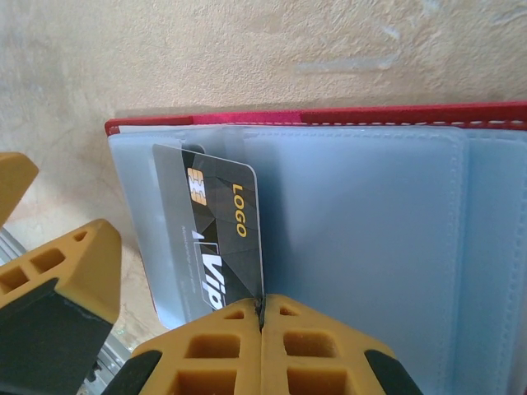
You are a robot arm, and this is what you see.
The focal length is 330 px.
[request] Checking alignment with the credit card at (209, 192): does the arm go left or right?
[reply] Left.
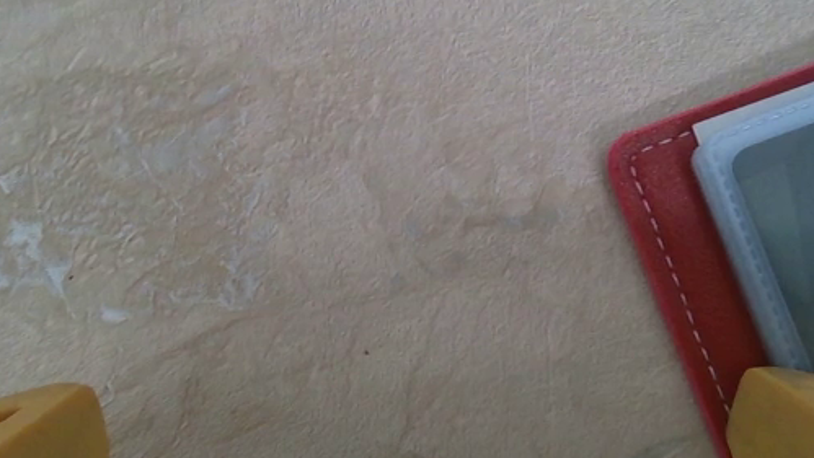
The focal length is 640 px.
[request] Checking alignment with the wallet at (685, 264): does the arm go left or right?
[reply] Right.
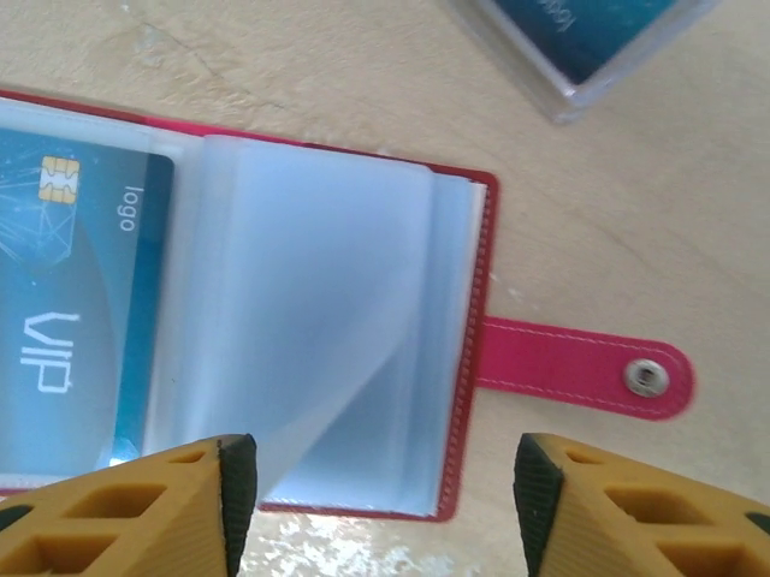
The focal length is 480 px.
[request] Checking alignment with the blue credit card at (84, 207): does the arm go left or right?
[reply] Left.
